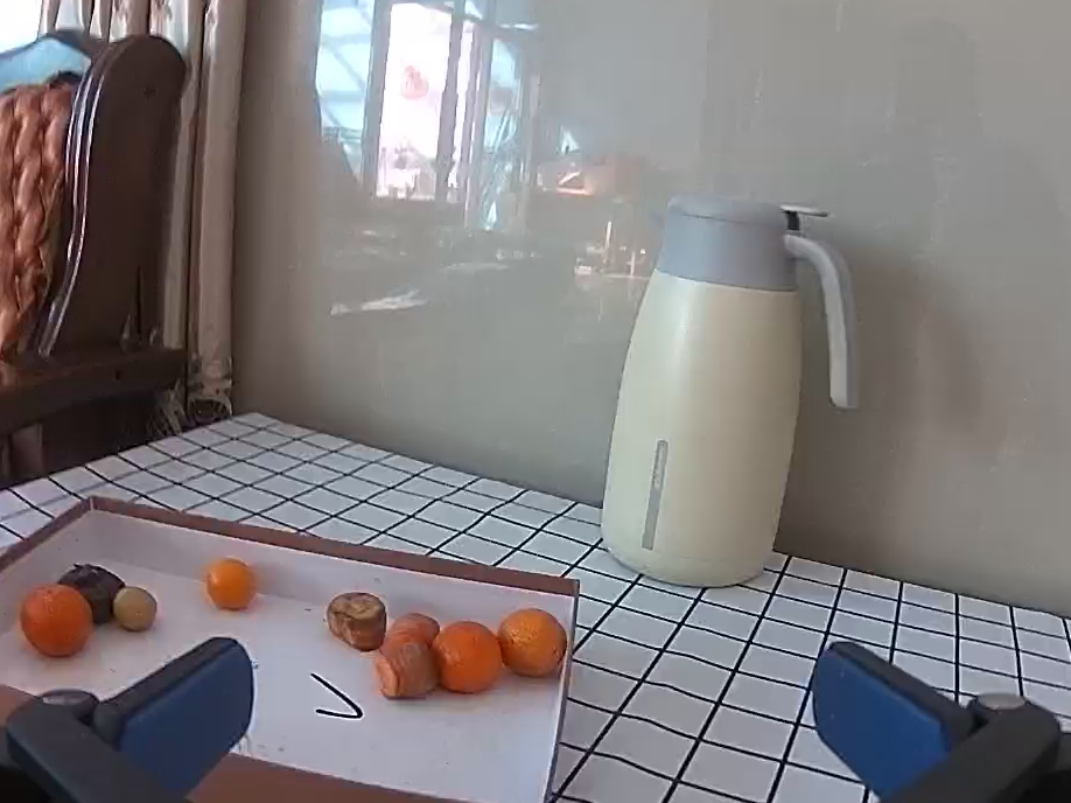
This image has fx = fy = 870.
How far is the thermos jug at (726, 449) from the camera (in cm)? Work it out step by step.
Actual span ≈ 27.5 cm
Edges: (700, 587), (774, 202)
Apparent span = √((774 − 700)² + (587 − 202)²) = 392 px
Depth = focal length × actual span / apparent span = 870 × 27.5 / 392 = 61.0 cm
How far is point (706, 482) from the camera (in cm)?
59.4
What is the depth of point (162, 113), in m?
0.821
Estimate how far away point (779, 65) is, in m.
0.641
